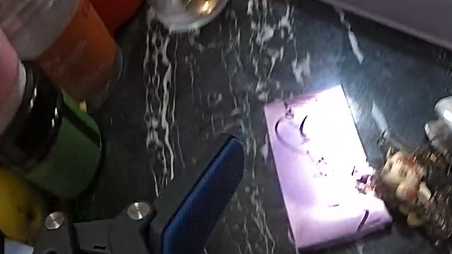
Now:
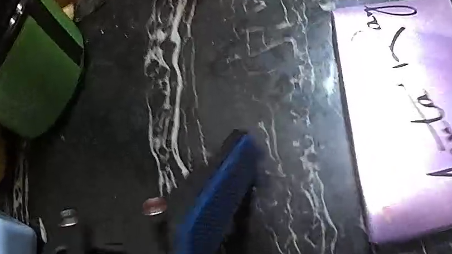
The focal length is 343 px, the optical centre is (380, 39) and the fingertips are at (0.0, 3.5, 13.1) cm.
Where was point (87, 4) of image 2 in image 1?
[96, 100]
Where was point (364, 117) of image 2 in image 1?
[286, 175]
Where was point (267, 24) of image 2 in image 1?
[224, 112]
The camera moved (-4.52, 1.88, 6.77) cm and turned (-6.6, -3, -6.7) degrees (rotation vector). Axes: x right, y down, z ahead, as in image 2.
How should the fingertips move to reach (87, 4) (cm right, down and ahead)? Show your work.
Match in image 1: (96, 100)
Lens distortion: too large to triangulate
Depth ~ 14.2 cm
Right of the camera ~ -16.8 cm
Down from the camera ~ -2.0 cm
From the fingertips = (right, down, depth) - fingertips = (-16.8, -2.0, 14.2) - (0.0, 3.5, 13.1) = (-16.8, -5.5, 1.1) cm
Would the fingertips close on that exact spot? no
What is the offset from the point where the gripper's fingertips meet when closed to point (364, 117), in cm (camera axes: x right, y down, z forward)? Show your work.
Match in image 1: (286, 175)
Lens distortion: too large to triangulate
Depth ~ 10.9 cm
Right of the camera = (x - centre x) * depth / focal length = (364 - 380) * 10.9 / 343 = -0.5 cm
Down from the camera = (y - centre y) * depth / focal length = (117 - 39) * 10.9 / 343 = 2.5 cm
From the fingertips = (right, down, depth) - fingertips = (-0.5, 2.5, 10.9) - (0.0, 3.5, 13.1) = (-0.5, -1.0, -2.2) cm
Would the fingertips close on that exact spot? maybe
